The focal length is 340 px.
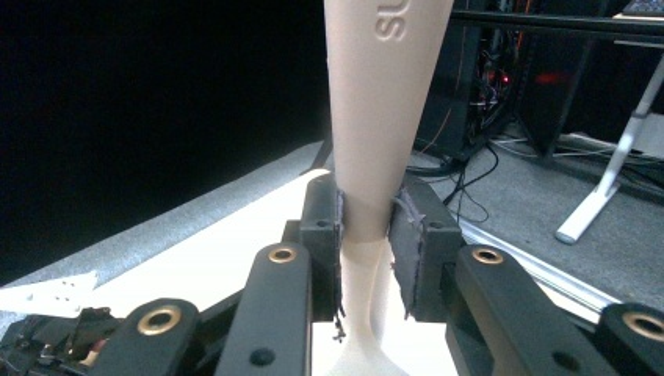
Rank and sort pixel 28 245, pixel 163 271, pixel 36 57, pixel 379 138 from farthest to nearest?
pixel 28 245
pixel 36 57
pixel 163 271
pixel 379 138

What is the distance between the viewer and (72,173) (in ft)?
3.93

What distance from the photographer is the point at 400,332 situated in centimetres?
39.5

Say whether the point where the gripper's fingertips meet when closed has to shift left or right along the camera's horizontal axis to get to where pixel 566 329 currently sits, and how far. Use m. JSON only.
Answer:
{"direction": "right", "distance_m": 0.027}

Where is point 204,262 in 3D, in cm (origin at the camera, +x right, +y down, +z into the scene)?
(-19.2, 11.3, 51.4)

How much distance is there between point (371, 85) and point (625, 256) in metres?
1.53

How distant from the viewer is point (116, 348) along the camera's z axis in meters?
0.05

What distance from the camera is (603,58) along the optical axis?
162.0 centimetres

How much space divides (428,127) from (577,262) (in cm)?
85.6

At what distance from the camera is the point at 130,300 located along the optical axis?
1.529 ft

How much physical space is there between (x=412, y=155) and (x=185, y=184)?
1.14 metres

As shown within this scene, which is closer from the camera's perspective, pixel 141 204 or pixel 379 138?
pixel 379 138

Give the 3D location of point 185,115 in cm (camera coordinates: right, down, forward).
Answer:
(-59.5, -29.6, 138.5)

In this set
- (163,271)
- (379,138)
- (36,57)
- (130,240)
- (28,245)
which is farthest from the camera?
(130,240)

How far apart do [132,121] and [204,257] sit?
3.212ft

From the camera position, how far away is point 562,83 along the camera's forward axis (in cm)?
136.1

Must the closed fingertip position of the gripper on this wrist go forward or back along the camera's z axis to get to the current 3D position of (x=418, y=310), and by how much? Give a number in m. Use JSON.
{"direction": "back", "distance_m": 0.032}

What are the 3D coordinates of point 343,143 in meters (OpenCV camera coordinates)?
(0.003, -0.010, 0.081)

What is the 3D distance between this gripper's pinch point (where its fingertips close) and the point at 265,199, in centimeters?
53.0

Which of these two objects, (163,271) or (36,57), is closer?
(163,271)

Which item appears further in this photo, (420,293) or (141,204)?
(141,204)

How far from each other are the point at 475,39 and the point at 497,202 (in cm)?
68.0

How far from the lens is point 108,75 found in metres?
1.14

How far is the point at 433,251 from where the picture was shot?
75 mm

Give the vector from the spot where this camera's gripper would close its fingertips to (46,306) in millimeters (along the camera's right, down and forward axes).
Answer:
(-255, 96, 179)

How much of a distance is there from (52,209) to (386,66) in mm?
1524

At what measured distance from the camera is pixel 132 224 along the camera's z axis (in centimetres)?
143.3
